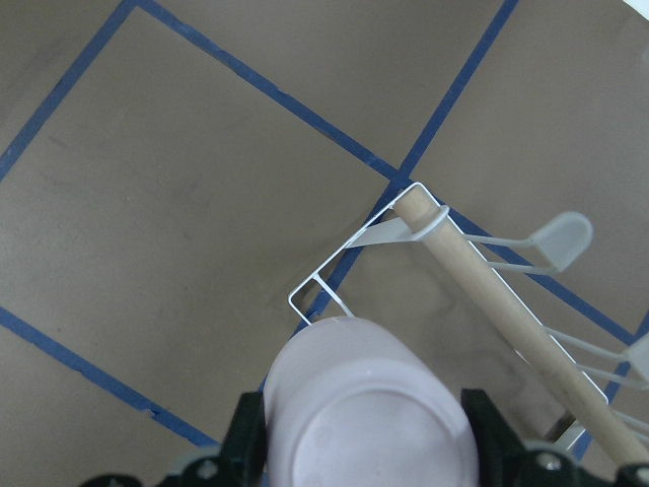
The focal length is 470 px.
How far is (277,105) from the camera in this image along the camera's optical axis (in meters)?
0.351

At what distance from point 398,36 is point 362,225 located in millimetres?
153

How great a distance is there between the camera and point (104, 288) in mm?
328

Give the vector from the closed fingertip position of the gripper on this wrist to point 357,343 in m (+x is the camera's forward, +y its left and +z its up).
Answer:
(0.003, 0.001, 0.024)

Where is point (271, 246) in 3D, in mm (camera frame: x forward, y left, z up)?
(345, 43, -4)

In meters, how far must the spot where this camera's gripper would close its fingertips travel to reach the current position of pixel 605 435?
0.108

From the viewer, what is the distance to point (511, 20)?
0.379 meters

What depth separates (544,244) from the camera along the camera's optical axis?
205 mm

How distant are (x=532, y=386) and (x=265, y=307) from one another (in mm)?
215

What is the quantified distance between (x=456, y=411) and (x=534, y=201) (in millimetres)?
278

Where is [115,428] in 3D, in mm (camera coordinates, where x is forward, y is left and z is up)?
(324, 149, -131)

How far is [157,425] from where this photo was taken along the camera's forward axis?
1.077 ft

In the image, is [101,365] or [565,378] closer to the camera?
[565,378]

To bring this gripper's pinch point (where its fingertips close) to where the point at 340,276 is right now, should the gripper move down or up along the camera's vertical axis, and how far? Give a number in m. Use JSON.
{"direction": "up", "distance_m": 0.033}

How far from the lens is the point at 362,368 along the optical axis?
0.142 meters

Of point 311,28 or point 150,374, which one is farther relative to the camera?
point 311,28

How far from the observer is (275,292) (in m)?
0.343

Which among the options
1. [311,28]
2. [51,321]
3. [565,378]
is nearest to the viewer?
[565,378]

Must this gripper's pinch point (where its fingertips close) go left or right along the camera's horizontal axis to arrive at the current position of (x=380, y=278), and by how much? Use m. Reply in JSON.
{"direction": "right", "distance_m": 0.027}

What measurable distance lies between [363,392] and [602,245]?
0.321 m

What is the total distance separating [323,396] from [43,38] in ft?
1.112

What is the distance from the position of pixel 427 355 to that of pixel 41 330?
10.86 inches

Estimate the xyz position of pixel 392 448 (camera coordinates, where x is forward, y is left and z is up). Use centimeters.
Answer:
(13.9, -1.9, -6.2)

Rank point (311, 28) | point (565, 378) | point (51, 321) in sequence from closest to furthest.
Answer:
point (565, 378) → point (51, 321) → point (311, 28)

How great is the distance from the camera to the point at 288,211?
0.348 metres

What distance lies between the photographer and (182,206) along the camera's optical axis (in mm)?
338
